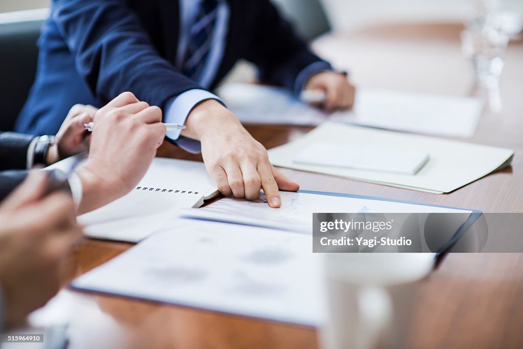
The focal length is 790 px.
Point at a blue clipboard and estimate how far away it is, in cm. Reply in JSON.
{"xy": [442, 249], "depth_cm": 90.7}
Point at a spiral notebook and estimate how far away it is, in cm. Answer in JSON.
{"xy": [150, 200], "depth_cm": 101.7}
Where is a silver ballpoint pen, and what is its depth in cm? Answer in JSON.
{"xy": [167, 126], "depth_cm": 106.2}
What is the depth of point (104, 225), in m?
0.940
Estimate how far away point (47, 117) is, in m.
1.422
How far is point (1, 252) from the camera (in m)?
0.709
